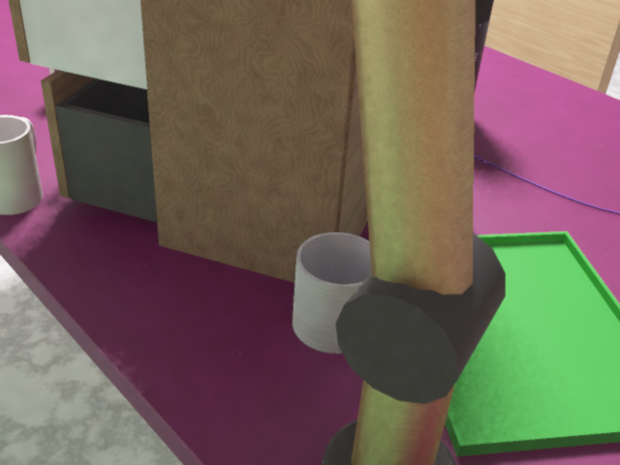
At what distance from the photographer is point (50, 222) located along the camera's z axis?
0.82 m

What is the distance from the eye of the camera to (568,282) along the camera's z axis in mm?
786

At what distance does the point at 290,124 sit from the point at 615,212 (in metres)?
0.47

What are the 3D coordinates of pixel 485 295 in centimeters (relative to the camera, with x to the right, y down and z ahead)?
(10.5, 3.8, 43.5)

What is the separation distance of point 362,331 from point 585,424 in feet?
1.01

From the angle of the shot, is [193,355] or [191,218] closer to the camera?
[193,355]

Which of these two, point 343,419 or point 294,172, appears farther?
point 294,172

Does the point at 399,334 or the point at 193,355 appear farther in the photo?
the point at 193,355

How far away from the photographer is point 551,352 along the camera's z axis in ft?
2.29

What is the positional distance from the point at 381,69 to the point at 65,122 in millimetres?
520

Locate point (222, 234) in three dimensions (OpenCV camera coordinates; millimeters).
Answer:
(-91, 3, 760)

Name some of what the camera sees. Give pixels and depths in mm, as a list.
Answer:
- mug (323, 296): 646 mm

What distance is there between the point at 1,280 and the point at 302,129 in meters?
1.71

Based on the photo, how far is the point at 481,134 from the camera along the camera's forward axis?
1056 mm

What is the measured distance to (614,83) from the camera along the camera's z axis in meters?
3.51

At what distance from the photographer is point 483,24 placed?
0.98m

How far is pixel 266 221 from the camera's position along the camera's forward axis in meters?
0.73

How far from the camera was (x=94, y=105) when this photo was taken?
82.4 centimetres
